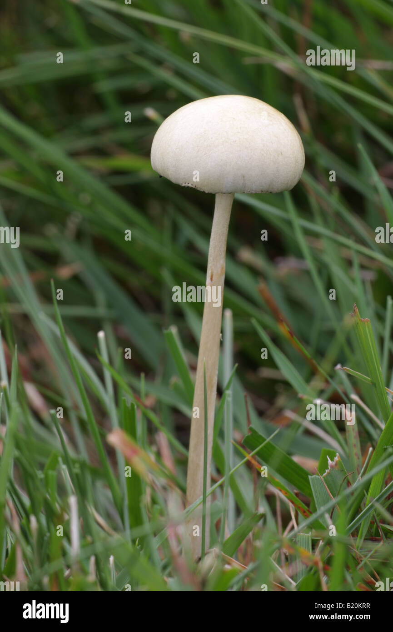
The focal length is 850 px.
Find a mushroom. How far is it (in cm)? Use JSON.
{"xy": [221, 170], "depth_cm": 15.4}
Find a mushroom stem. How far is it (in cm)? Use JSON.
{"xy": [211, 370], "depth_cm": 17.5}
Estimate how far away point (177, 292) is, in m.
0.26
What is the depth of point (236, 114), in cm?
15.8
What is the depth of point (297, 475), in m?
0.18
